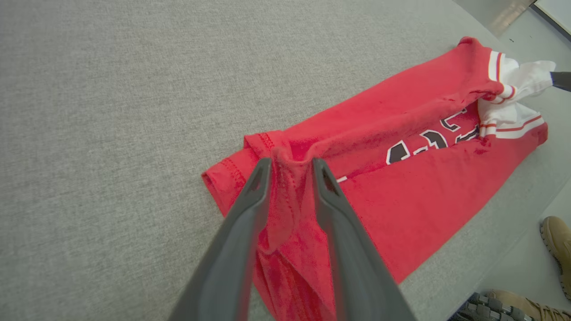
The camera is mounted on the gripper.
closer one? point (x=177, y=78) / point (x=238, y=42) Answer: point (x=177, y=78)
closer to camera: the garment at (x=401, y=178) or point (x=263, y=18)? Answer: the garment at (x=401, y=178)
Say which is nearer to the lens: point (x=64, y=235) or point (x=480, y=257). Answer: point (x=64, y=235)
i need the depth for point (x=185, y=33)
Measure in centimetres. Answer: approximately 19.8 cm
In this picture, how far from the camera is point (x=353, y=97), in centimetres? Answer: approximately 21.0 cm
